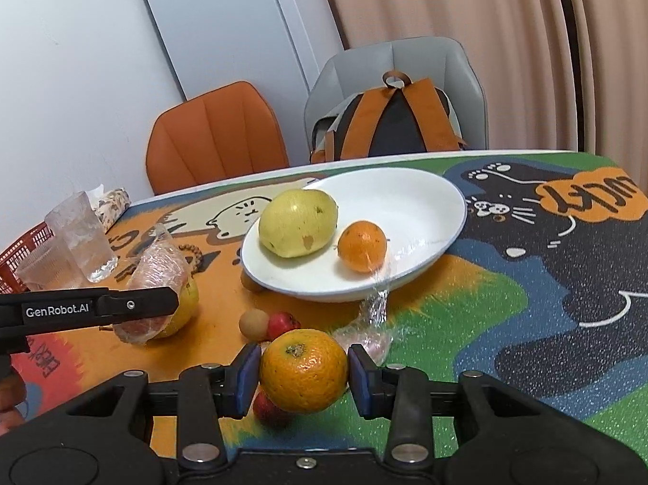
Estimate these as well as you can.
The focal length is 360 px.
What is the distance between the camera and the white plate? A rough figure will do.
33cm
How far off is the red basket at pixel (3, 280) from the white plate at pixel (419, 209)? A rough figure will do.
73cm
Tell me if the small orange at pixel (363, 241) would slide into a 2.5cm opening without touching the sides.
no
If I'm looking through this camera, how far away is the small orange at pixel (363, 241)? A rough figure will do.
28cm
